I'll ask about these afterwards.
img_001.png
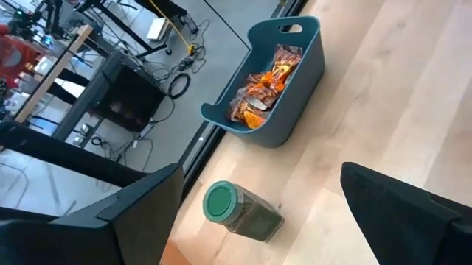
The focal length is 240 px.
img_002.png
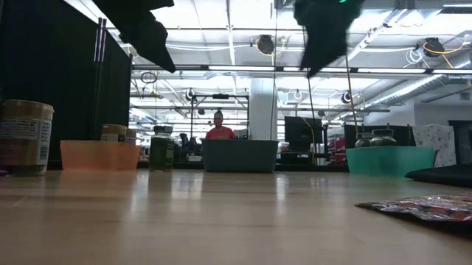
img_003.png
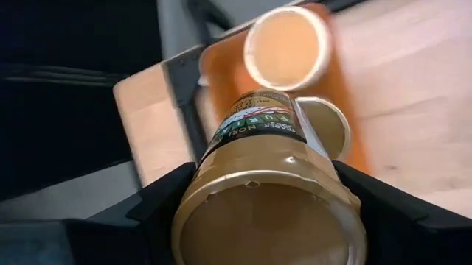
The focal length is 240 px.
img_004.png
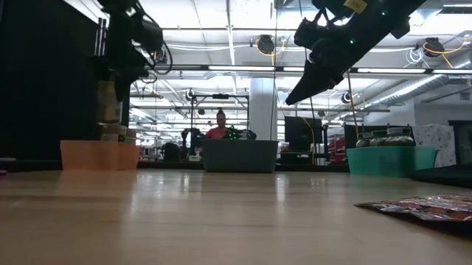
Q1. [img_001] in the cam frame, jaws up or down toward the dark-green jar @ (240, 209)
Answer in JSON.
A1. {"estimate": "down"}

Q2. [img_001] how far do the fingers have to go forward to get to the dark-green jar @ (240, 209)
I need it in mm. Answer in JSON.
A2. {"estimate_mm": 108}

